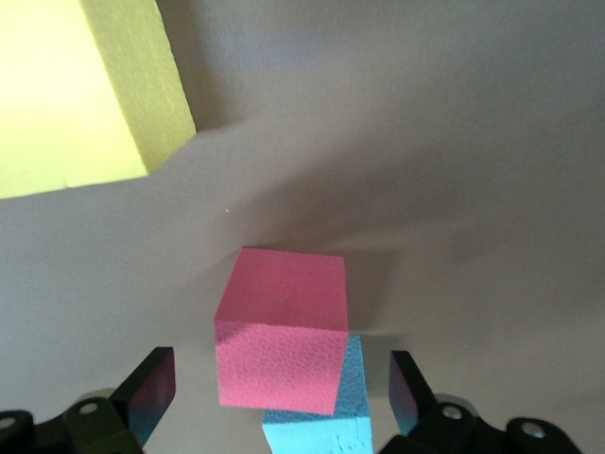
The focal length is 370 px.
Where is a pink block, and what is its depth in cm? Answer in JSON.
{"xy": [280, 319], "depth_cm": 16.4}
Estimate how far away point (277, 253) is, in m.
0.209
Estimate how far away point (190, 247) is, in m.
0.211
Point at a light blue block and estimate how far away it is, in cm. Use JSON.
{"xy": [293, 432], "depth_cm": 20.1}
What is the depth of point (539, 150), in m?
0.180
